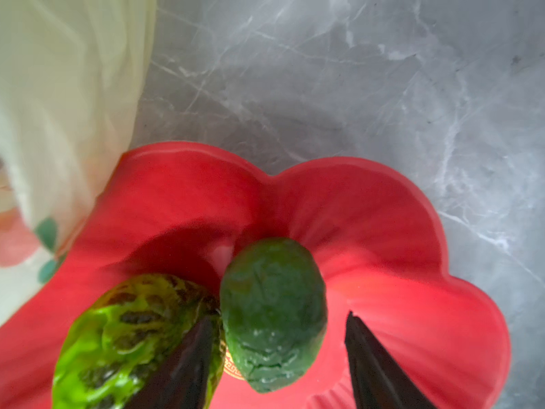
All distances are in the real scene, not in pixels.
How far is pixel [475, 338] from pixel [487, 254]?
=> 66 mm
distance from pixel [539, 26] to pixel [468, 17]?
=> 42 mm
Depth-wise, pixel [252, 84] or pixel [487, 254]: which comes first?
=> pixel [252, 84]
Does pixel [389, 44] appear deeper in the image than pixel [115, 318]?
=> yes
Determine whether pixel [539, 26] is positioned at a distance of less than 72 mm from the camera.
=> no
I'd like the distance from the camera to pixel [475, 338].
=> 115 mm
